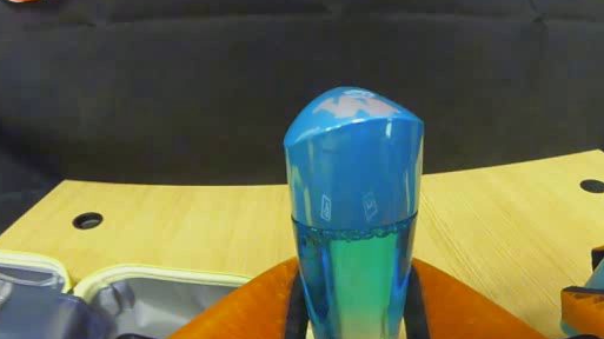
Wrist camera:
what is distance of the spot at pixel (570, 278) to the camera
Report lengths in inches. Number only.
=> 14.2
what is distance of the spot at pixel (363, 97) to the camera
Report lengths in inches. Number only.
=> 3.8
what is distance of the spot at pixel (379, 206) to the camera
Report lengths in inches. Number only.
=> 4.0
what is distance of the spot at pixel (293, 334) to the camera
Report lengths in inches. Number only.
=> 3.9
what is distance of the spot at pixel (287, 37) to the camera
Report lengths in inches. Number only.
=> 19.6
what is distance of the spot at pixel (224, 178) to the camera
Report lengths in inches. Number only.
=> 25.7
